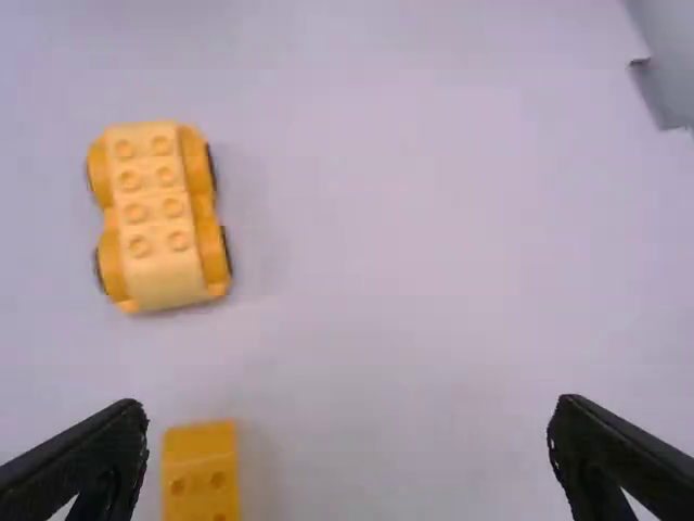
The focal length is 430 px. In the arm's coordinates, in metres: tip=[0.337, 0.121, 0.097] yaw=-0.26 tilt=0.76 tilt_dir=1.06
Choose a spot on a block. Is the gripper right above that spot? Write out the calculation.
Block: at (198, 458)
Going straight down, the gripper lands at: (293, 402)
Error right in the picture ≈ -0.042 m
Error up in the picture ≈ -0.021 m
Picture right, in the arm's axes = (cos(yaw), sin(yaw)) = (cos(-0.26), sin(-0.26)) = (0.966, -0.257)
Picture up, in the arm's axes = (-sin(yaw), cos(yaw)) = (0.257, 0.966)
Move = error right * picture right + error up * picture up = -0.042 * (0.966, -0.257) + (-0.021) * (0.257, 0.966) = (-0.046, -0.009) m
Goal = tip + move = (0.337, 0.121) + (-0.046, -0.009) = (0.291, 0.112) m
Length of the move = sqrt((-0.046)^2 + (-0.009)^2) = 0.047 m
Lined up (within 0.02 m)? 0.047 >= 0.02, so no
